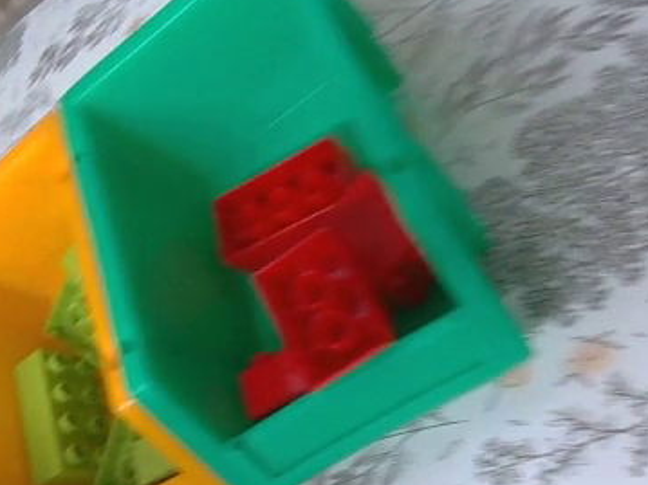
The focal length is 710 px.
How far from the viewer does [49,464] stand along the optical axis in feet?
1.046

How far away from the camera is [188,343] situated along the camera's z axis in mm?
264

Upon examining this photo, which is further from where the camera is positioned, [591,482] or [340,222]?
[340,222]

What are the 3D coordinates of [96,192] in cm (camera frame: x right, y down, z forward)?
(-8.5, -1.8, 28.0)

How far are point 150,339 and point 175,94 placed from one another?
11.5 cm

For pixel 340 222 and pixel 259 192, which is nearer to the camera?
pixel 340 222

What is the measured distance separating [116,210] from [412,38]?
0.147m

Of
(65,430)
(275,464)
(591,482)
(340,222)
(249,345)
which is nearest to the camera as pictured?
(591,482)

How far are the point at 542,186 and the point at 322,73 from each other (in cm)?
11.2

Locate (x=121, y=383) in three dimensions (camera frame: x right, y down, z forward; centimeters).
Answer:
(-6.8, 4.8, 24.4)

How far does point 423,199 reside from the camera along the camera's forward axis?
0.205 meters

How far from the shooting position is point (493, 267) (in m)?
0.266

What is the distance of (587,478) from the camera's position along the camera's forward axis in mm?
223

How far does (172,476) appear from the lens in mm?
282

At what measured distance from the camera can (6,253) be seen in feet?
1.177

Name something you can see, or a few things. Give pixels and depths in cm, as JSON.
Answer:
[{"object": "green bin", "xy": [165, 83], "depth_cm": 30.7}]

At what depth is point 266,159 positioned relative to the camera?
344 mm

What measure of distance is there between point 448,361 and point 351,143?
0.121m
